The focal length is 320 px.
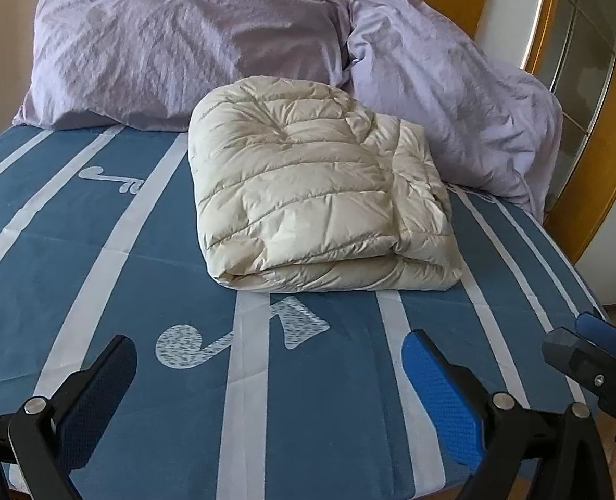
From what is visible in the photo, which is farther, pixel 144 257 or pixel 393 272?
pixel 393 272

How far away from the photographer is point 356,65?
0.519m

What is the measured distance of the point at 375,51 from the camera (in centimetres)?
48.7

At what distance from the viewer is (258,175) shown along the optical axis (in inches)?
11.44

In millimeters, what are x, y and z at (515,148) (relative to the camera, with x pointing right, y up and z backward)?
(480, 223, -592)

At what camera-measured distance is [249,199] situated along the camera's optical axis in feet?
0.909

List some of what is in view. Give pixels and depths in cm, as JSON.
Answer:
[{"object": "cream quilted puffer jacket", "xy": [313, 187], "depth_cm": 28.3}, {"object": "blue striped bed", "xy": [63, 270], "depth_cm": 21.8}]

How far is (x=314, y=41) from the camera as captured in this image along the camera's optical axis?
1.601 feet

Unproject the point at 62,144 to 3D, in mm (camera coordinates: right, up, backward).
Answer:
(-376, 165, -367)

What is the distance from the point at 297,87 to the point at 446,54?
0.329m

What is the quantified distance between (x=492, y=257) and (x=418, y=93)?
314 mm

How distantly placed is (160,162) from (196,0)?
289mm

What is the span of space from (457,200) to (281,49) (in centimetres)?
42.2

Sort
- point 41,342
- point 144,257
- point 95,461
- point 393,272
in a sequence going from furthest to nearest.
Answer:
point 393,272 → point 144,257 → point 41,342 → point 95,461

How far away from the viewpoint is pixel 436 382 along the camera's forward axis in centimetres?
8.8

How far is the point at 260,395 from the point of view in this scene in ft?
0.675

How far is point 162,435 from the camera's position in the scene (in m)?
0.162

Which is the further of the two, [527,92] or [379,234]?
[527,92]
